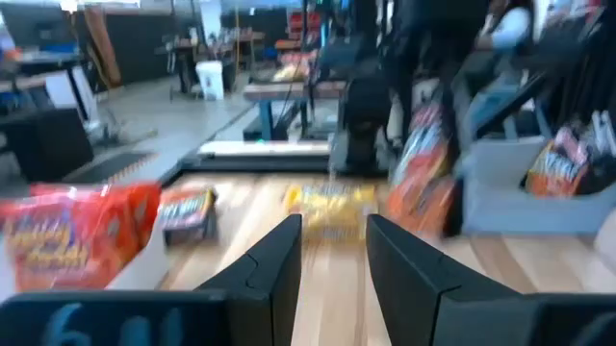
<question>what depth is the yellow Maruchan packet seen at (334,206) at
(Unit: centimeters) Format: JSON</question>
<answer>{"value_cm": 44.0}</answer>
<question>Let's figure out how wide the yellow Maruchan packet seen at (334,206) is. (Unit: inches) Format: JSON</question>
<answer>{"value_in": 4.5}</answer>
